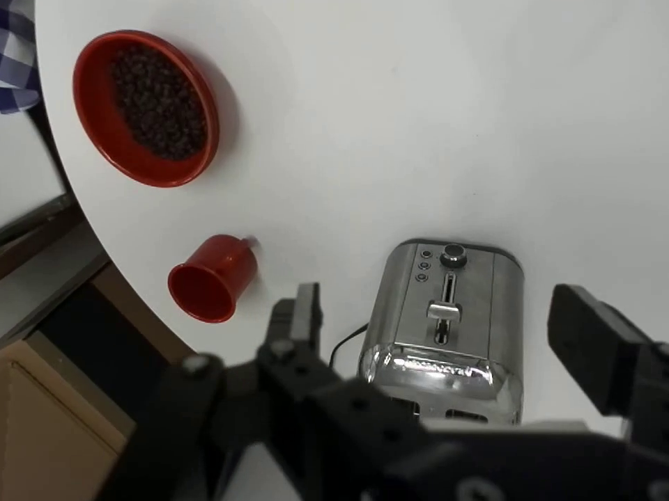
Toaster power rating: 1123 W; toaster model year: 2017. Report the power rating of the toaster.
The toaster's power rating is 1123 W.
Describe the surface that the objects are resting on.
The objects are on a smooth white tabletop with a curved edge.
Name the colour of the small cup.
Red
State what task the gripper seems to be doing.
Possibly reaching toward the toaster
Would the point at (176,237) be farther from the viewpoint than the point at (415,29)? Return a boolean.
True
